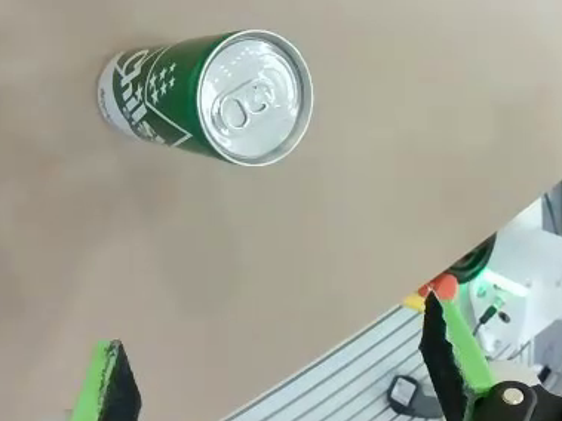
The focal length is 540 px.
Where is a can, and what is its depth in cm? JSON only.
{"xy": [230, 97], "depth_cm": 19.8}
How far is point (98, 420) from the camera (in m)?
0.113
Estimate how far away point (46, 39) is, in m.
0.279
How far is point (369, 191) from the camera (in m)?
0.427
